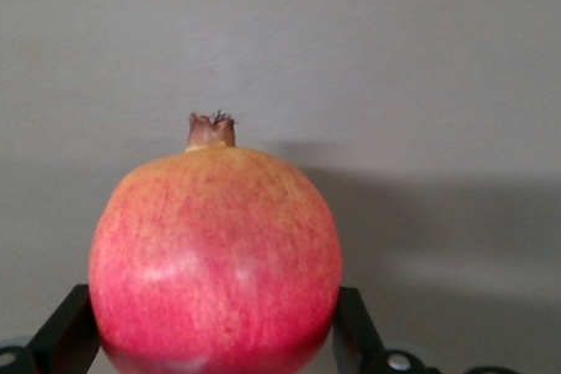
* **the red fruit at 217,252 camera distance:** 11.5 centimetres
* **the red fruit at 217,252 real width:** 7.3 centimetres
